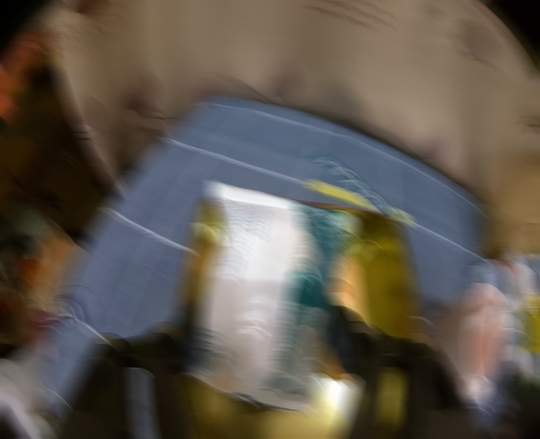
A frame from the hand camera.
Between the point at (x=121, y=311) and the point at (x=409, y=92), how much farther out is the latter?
Around 4.4 centimeters
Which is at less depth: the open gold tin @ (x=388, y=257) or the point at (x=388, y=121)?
The open gold tin @ (x=388, y=257)
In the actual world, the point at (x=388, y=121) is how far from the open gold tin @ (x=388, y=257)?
Around 23.4 centimeters
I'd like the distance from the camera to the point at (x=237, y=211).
Around 10.0 centimeters
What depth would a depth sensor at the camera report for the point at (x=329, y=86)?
Around 25.0 centimeters
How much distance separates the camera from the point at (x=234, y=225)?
Around 9.8 centimeters
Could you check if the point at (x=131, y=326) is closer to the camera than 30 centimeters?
Yes
